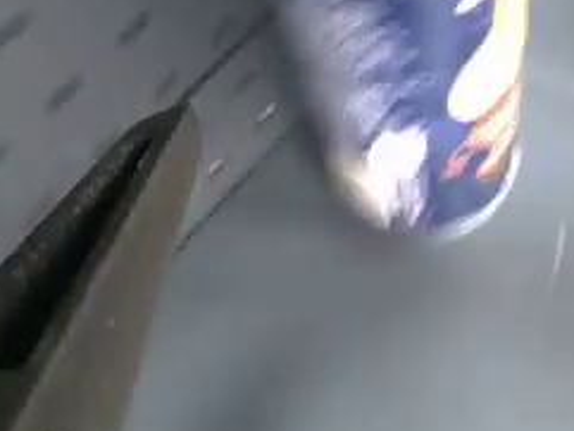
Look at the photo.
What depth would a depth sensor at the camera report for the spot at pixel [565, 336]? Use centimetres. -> about 24.2 centimetres
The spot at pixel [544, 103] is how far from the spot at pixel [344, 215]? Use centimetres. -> about 8.7 centimetres
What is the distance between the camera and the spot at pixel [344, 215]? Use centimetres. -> about 27.6 centimetres
